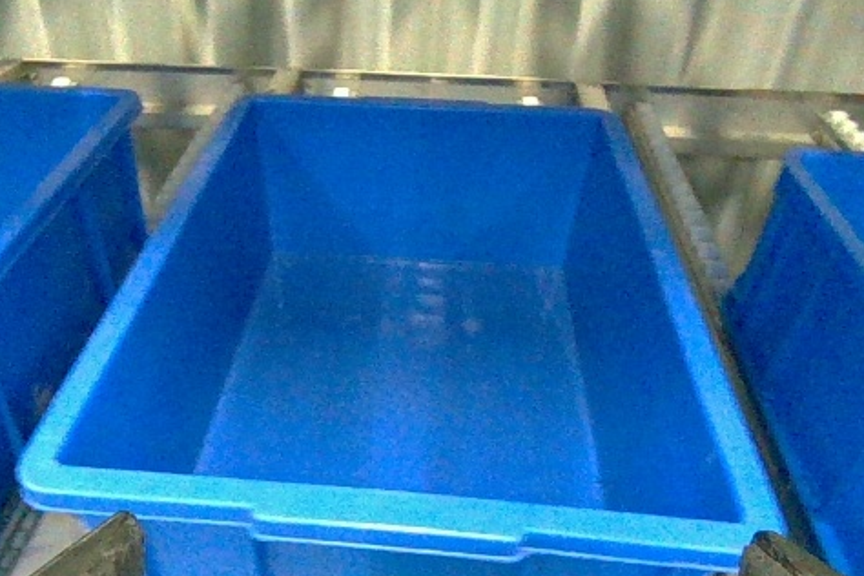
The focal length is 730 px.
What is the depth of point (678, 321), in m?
0.441
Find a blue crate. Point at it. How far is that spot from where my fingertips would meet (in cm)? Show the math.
Where the fingertips would meet: pixel (432, 539), depth ≈ 10.2 cm
Blue crate: pixel (400, 392), depth ≈ 63.0 cm
Ahead = object depth - fingertip depth = 63.0 - 10.2 = 52.8 cm
Right of the fingertips ≈ 1.8 cm
Down from the fingertips ≈ -1.6 cm
Straight-line distance = √(ahead² + right² + down²) = √(52.8² + 1.8² + (-1.6)²) = 52.9 cm
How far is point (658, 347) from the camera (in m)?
0.462
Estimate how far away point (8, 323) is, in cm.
47.0
